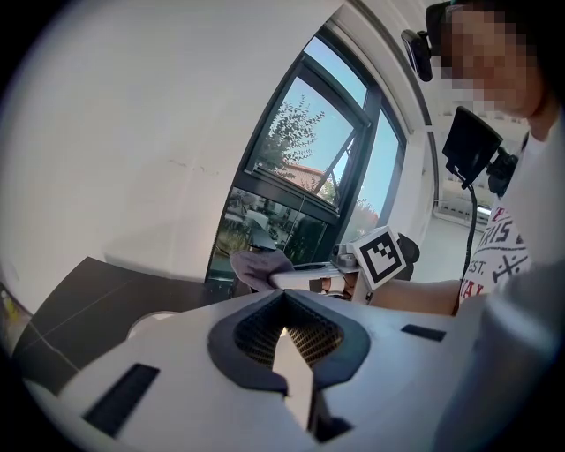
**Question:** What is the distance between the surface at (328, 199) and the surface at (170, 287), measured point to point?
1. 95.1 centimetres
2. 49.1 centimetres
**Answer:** 1. 95.1 centimetres

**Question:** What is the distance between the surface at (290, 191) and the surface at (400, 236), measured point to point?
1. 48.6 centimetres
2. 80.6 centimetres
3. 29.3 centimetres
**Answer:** 2. 80.6 centimetres

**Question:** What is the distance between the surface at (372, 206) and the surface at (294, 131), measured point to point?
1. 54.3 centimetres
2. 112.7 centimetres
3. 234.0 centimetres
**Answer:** 2. 112.7 centimetres

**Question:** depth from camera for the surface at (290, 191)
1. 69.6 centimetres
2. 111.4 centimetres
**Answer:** 1. 69.6 centimetres

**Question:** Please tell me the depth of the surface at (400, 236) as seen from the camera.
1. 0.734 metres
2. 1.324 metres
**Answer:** 1. 0.734 metres

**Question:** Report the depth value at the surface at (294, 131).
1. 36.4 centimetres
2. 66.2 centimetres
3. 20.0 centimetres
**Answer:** 2. 66.2 centimetres

